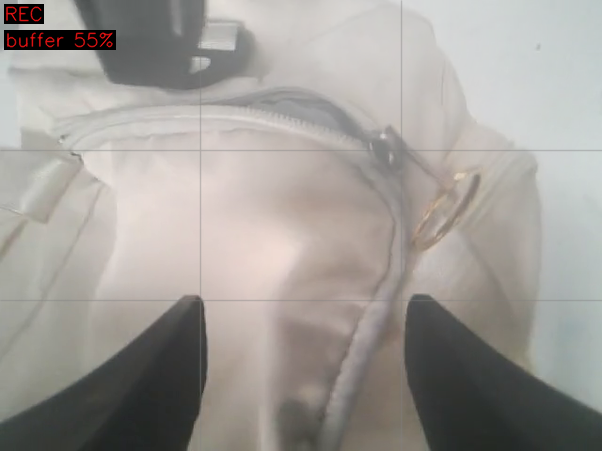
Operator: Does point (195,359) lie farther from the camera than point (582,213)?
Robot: no
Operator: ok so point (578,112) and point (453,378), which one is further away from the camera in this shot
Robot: point (578,112)
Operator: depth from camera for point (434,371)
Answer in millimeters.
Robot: 98
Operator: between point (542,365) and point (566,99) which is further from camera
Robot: point (566,99)
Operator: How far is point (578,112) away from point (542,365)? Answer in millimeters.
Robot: 195
